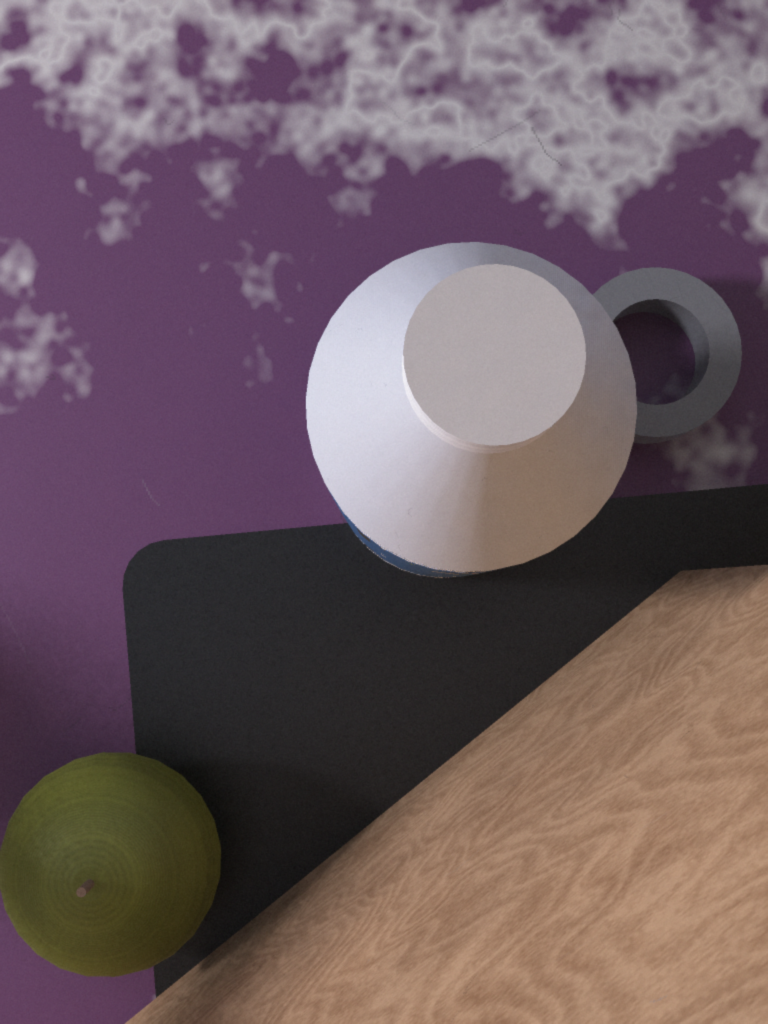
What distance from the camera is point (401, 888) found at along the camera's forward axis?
298 millimetres

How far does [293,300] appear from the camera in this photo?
43.0 cm

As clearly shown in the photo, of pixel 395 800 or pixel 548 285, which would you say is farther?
pixel 395 800

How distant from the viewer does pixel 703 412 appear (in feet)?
1.341

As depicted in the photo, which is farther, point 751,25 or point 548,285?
point 751,25

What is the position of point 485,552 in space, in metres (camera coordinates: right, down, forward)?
(0.021, 0.008, 0.277)

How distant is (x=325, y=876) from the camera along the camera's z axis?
39.0 centimetres

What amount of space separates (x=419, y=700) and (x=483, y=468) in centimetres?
18.4

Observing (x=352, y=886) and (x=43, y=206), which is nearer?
(x=352, y=886)

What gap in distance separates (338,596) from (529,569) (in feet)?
0.196

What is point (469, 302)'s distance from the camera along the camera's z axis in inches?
8.85

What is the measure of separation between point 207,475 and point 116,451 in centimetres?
2.9

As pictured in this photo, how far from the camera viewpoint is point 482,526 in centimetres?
26.8

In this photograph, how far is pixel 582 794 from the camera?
0.255m

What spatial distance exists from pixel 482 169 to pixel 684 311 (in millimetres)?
79

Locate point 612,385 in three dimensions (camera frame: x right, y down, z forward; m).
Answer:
(0.045, -0.025, 0.272)

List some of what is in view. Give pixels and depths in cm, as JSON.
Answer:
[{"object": "bottle", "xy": [475, 396], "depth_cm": 22.4}]

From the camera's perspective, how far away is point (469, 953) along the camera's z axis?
0.214m
